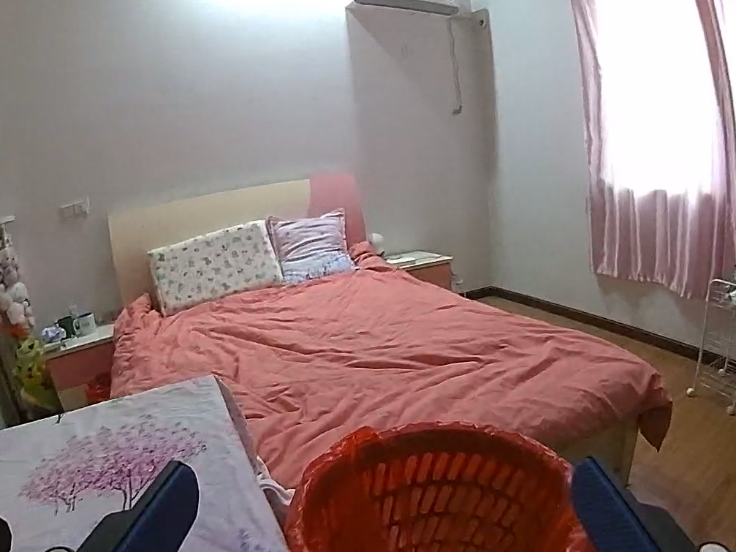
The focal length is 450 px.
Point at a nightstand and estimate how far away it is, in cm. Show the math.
Position in the image: (434, 267)
Edges: (395, 253), (452, 274)
Size in pixels = √((452 − 395)² + (274 − 253)²) = 61 px
Actual size ≈ 39.7 cm
Distance from the camera = focal length × actual size / size in pixels = 450 × 39.7 / 61 = 292.9 cm
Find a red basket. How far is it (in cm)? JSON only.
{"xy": [418, 492], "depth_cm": 51.7}
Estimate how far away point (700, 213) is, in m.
1.77
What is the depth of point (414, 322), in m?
1.61
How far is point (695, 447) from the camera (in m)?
1.38
